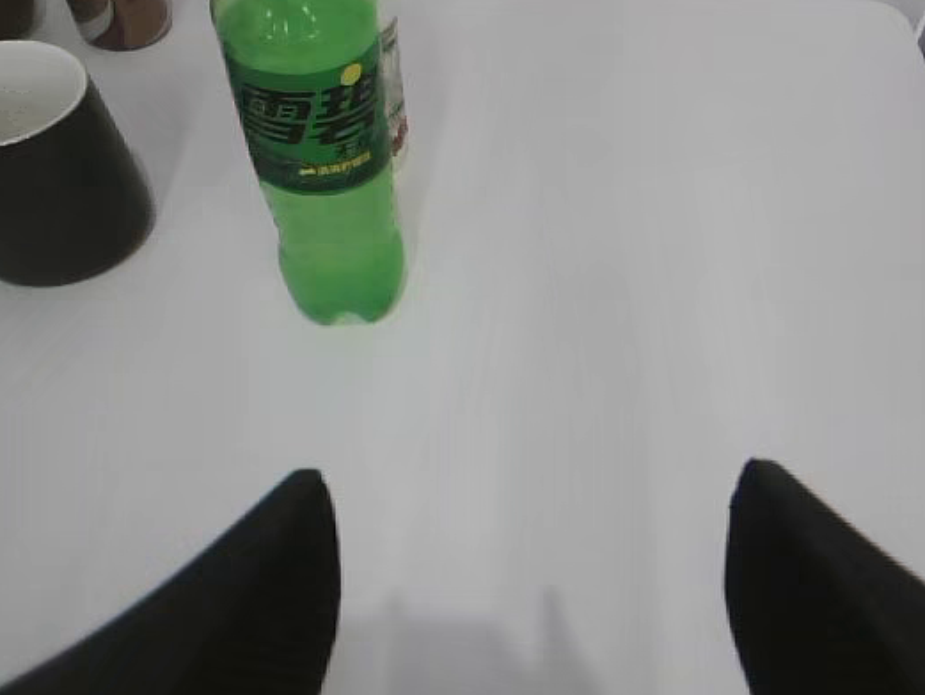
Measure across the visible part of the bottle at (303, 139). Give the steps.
Physical span ≈ 4.9 cm
Edge pixels: (249, 145), (387, 130)
Span in the image = √((387 - 249)² + (145 - 130)²) = 139 px
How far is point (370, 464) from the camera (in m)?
0.365
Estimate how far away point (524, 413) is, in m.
0.384
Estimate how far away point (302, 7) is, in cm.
27.2
